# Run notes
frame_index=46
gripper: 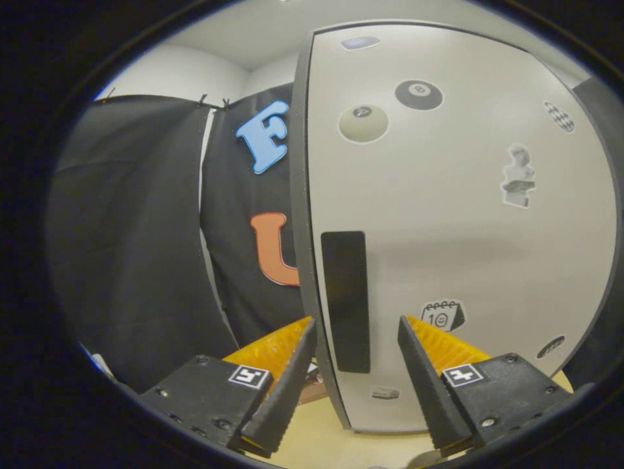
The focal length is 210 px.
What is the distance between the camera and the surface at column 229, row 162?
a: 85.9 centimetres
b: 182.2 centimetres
a
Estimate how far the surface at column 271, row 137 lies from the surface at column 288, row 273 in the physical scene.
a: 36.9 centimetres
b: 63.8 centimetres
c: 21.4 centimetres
b
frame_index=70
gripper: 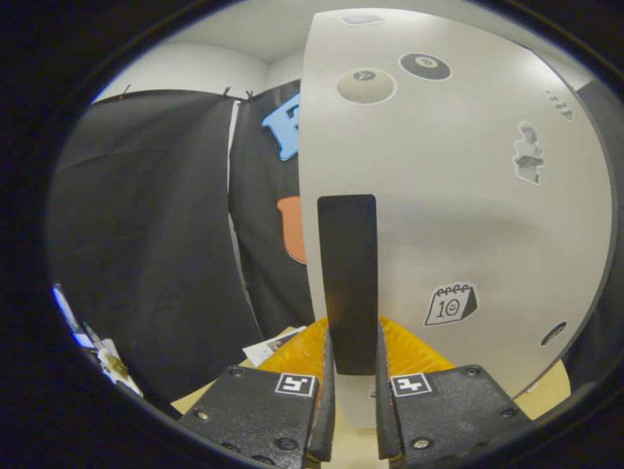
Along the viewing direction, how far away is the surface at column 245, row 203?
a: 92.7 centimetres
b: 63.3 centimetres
a
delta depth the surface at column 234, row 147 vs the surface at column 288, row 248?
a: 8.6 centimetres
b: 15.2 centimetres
b
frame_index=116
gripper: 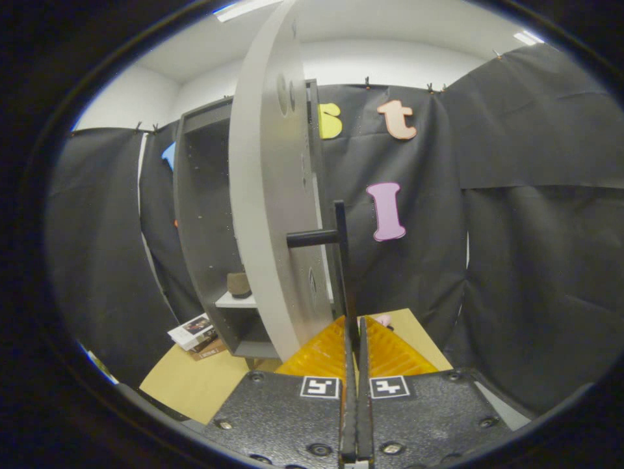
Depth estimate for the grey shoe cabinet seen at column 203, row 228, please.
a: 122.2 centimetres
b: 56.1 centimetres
b
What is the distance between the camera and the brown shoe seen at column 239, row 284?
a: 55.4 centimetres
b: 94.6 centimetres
a
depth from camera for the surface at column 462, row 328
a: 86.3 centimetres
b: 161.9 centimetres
a
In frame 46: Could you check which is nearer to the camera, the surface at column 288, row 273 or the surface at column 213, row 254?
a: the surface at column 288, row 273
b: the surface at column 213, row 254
a
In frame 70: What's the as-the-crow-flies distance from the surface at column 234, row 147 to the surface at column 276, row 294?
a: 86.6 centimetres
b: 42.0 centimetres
a
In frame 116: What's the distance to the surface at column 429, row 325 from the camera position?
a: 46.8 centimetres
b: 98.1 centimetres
b
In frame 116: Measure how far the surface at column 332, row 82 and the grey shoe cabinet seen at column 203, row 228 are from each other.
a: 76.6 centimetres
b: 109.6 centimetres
b
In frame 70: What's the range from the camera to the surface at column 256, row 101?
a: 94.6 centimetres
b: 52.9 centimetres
a
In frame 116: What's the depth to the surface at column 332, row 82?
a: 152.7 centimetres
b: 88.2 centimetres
b
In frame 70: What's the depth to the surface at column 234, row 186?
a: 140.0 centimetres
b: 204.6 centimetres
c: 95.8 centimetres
c
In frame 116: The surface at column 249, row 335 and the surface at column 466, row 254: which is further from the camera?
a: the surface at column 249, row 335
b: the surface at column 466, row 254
b
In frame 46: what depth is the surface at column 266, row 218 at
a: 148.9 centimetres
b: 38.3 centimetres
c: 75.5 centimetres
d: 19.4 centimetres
c
